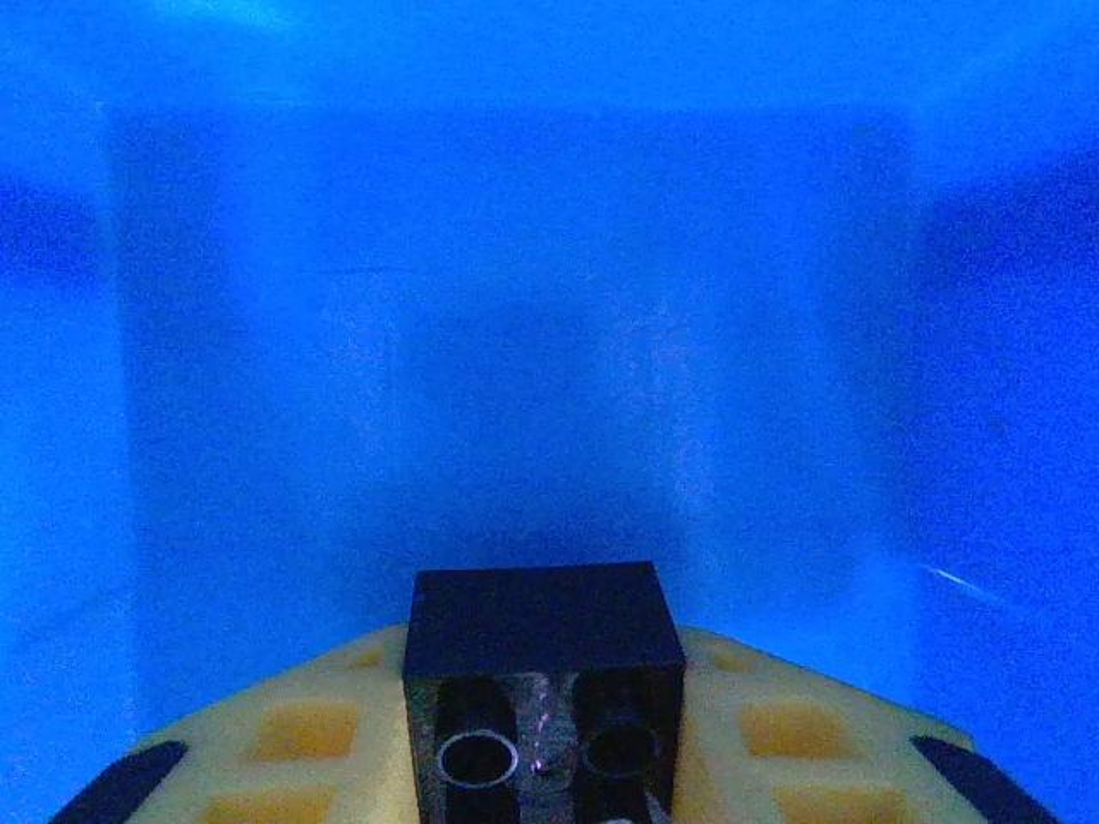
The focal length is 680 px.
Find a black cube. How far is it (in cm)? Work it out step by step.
Pixel: (543, 673)
Edges: (406, 698), (682, 690)
Size in pixels = √((682 − 406)² + (698 − 690)²) = 276 px
Real size ≈ 3.0 cm
Depth = focal length × real size ÷ size in pixels = 680 × 3.0 ÷ 276 = 7.4 cm
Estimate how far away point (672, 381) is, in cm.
10.7
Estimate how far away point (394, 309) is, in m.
0.10
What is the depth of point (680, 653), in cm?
7.6
